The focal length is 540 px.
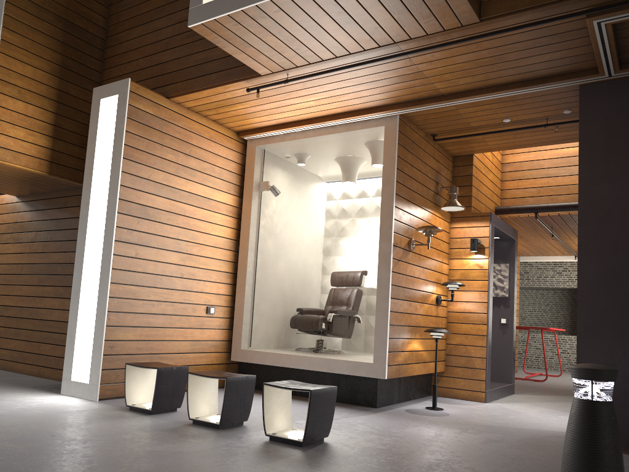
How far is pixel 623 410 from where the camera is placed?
436cm

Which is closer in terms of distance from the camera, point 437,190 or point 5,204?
point 437,190

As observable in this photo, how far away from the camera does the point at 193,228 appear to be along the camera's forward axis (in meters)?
5.99

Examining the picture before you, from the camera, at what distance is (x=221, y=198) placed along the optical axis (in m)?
6.37

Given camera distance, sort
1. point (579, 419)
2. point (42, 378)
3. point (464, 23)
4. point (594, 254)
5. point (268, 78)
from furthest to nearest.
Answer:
point (42, 378) → point (268, 78) → point (594, 254) → point (464, 23) → point (579, 419)

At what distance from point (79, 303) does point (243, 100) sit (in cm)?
261

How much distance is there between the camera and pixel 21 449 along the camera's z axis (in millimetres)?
3190

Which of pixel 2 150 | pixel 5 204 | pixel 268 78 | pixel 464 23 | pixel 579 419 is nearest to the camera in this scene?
pixel 579 419

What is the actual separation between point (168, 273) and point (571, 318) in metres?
11.7

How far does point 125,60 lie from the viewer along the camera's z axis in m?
6.17

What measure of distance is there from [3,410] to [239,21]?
3544mm

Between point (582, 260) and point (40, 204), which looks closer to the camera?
point (582, 260)

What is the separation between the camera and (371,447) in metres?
3.79

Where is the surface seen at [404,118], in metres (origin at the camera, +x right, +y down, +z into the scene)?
(0.95, -1.53, 5.77)

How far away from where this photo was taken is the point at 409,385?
627 cm

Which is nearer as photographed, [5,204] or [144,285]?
[144,285]

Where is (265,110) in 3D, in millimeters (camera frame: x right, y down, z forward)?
(-533, -1641, 5865)

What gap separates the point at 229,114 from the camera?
6.02 metres

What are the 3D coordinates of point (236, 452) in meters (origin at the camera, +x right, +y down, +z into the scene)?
(-0.49, 1.19, 3.44)

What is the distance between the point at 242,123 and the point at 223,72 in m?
1.05

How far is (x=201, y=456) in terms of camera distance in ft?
10.8

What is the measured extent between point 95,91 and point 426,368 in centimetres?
466

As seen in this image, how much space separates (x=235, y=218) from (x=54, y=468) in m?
4.10
